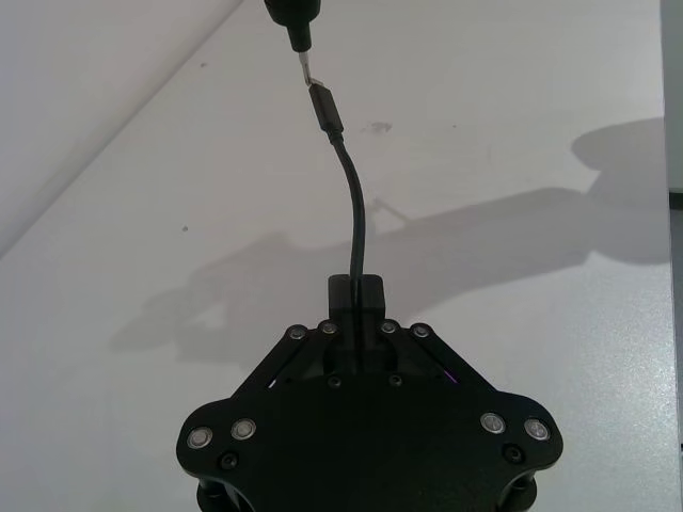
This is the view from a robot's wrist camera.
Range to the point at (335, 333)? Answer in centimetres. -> Maybe 15.0 centimetres.
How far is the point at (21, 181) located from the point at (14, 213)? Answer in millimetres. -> That's roughly 36 millimetres.
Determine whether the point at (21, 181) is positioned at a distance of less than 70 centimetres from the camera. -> yep
